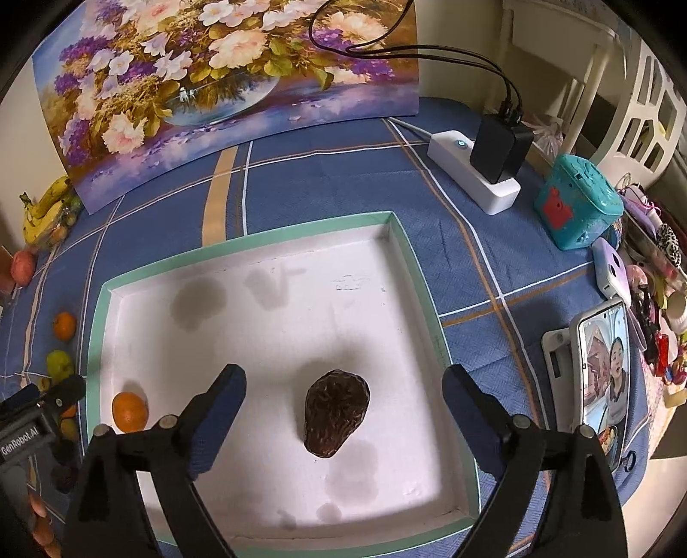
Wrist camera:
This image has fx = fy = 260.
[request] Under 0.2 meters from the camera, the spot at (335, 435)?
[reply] Yes.
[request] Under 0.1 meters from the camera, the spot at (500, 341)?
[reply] No.
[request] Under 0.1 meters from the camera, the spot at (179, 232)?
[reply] No.
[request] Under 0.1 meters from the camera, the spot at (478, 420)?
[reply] Yes.
